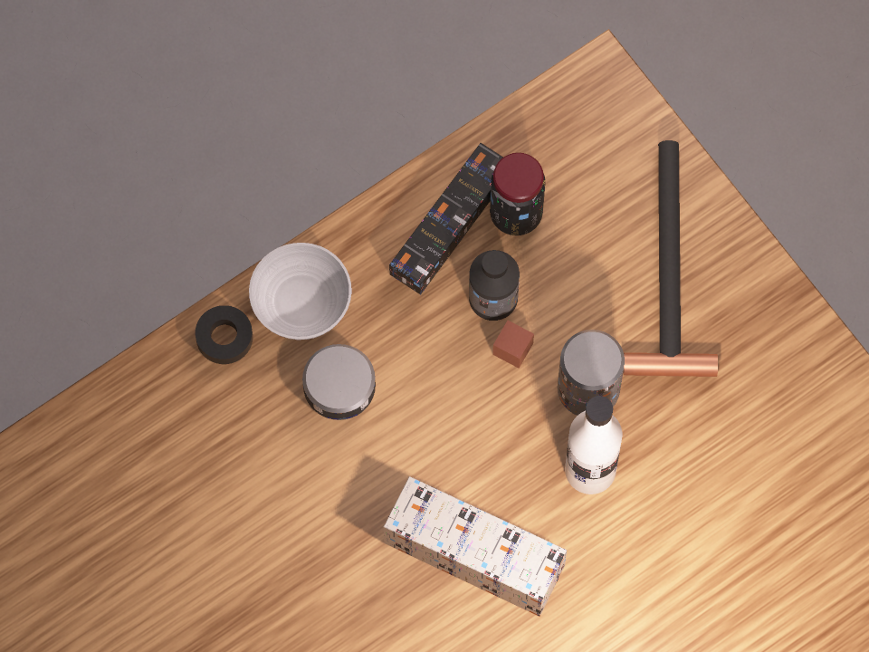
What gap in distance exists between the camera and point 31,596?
391.8 centimetres

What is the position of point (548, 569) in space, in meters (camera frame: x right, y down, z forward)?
(0.129, 0.276, 3.856)

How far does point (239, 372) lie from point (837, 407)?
0.706 m

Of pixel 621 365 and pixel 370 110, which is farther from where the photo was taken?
pixel 370 110

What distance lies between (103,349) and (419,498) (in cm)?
111.8

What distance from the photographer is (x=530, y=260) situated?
13.305 feet

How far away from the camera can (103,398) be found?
3.998 metres

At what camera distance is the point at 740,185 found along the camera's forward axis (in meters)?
4.974

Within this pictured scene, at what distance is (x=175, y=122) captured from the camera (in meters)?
5.007

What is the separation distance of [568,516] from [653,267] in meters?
0.326

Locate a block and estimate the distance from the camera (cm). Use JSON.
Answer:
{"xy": [513, 344], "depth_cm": 398.3}

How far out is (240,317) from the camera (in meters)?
4.011

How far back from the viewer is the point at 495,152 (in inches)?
159.95

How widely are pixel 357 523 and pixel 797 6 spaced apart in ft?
4.818

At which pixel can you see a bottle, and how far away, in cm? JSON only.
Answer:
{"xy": [493, 284], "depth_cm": 394.2}

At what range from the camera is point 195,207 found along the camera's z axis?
496.2cm

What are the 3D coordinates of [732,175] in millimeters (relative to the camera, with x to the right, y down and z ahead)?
(437, -221, 4979)

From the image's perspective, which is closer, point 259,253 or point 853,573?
point 853,573
